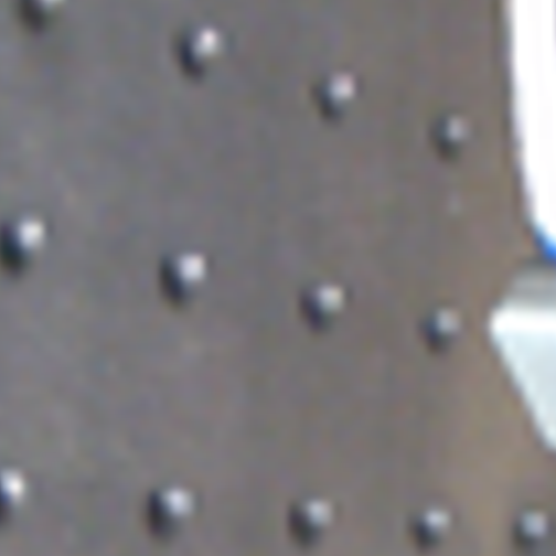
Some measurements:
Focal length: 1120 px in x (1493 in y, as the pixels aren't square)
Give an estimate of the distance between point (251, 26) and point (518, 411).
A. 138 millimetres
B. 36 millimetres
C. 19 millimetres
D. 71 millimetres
D
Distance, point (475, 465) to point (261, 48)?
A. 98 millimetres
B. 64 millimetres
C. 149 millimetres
B
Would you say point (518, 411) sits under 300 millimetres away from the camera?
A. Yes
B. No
A
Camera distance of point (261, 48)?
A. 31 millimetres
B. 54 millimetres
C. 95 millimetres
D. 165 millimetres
D
